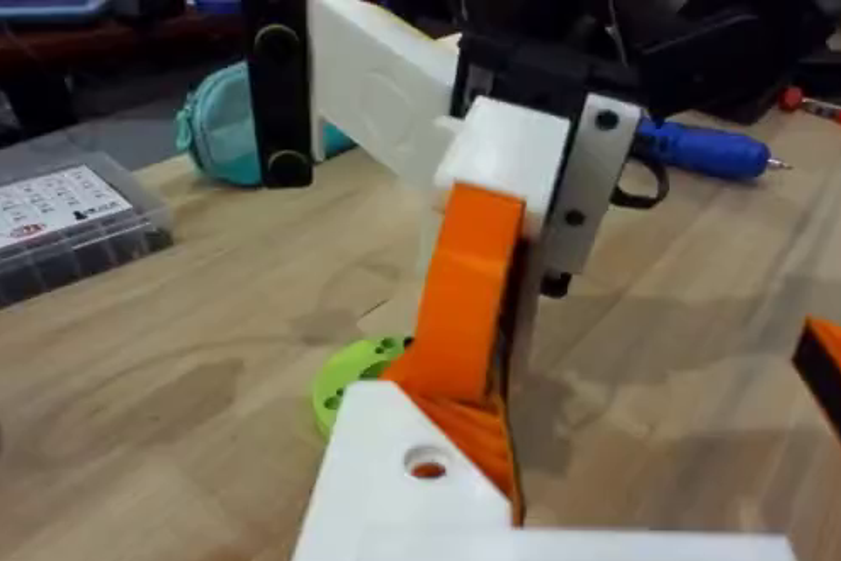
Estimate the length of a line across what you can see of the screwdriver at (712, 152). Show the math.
Real span ≈ 4.7 cm
Opposite edges: (709, 174), (716, 129)
Span in the image = √((716 − 709)² + (174 − 129)²) = 46 px
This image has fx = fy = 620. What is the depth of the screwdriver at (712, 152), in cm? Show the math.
Depth = focal length × real span / span in the image = 620 × 4.7 / 46 = 63.3 cm
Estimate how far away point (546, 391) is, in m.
0.398
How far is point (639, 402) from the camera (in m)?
0.397
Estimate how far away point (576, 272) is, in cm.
23.7
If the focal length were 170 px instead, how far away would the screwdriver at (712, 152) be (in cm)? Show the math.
Depth = focal length × real span / span in the image = 170 × 4.7 / 46 = 17.4 cm
